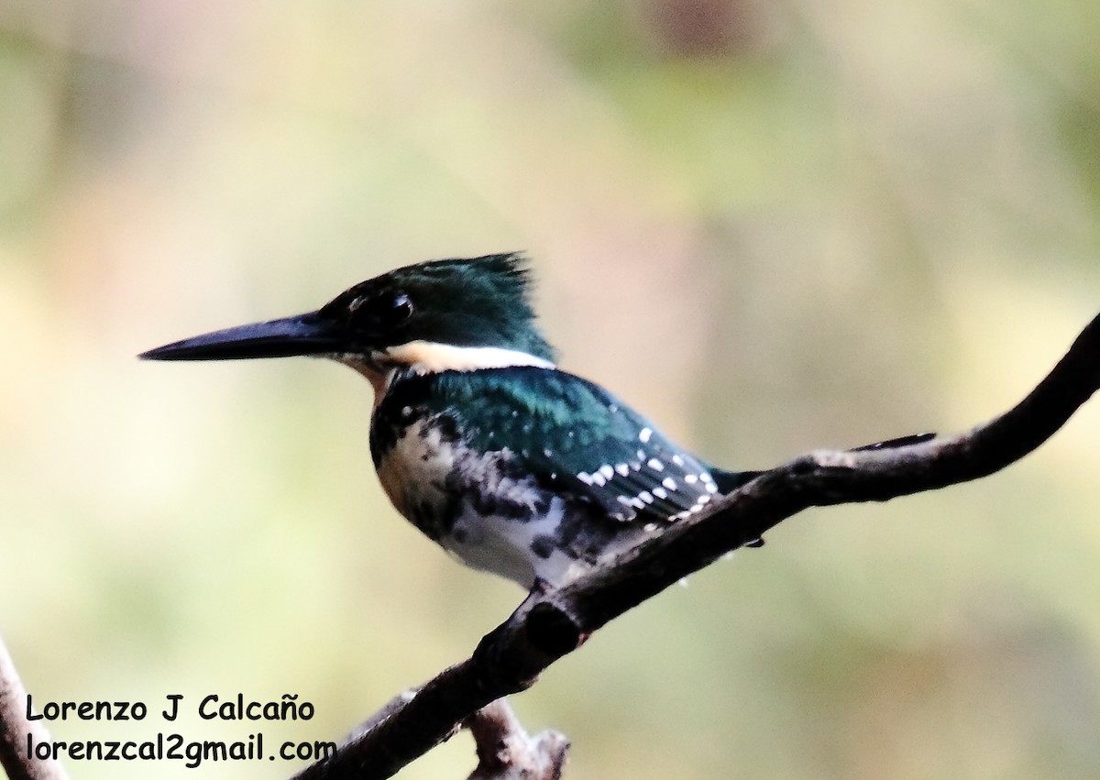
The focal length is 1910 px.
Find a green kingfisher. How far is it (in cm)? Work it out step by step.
Location: (489, 422)
Endpoints: (207, 334), (665, 527)
Size in the image = √((665 - 207)² + (527 - 334)²) = 497 px
Real size ≈ 11.0 cm
Distance from the camera = focal length × real size / size in the image = 1910 × 11.0 / 497 = 42.3 cm
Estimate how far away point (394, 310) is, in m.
0.440
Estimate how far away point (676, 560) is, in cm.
35.6
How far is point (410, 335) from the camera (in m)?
0.442
